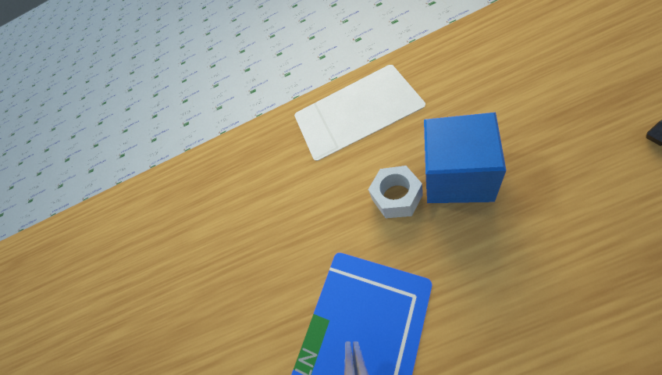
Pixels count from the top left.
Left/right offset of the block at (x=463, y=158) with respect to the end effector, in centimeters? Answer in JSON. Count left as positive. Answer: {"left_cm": -5.3}
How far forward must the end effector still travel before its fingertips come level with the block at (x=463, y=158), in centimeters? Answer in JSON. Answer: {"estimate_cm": 1.1}
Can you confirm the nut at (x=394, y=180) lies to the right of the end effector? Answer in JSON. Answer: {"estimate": true}
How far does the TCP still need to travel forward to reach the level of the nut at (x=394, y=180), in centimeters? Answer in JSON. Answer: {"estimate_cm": 4.7}
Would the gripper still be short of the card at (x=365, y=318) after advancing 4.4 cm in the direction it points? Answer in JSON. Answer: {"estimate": false}
